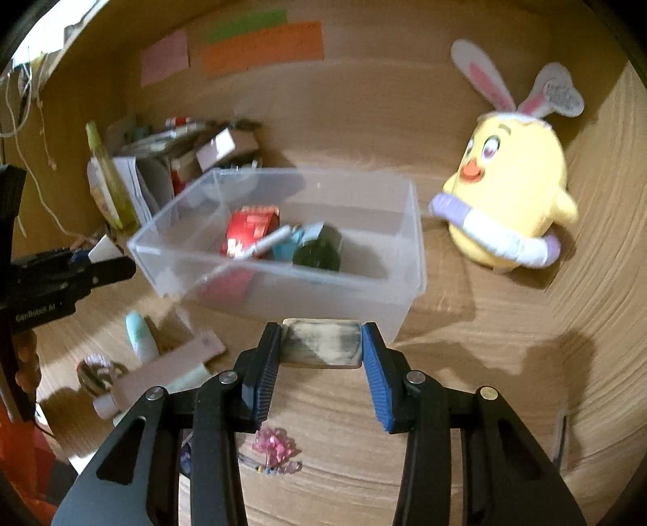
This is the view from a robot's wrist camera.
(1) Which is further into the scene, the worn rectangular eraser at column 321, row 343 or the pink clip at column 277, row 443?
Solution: The pink clip is further.
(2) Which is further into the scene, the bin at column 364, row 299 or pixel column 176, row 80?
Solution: Pixel column 176, row 80 is further.
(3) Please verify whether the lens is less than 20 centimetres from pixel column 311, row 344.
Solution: Yes
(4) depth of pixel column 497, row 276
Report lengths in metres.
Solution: I'd estimate 0.236 metres.
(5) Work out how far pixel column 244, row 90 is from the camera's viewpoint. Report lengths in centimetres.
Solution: Pixel column 244, row 90 sits about 30.5 centimetres away.
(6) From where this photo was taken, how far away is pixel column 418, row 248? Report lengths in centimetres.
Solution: That's 16.5 centimetres.
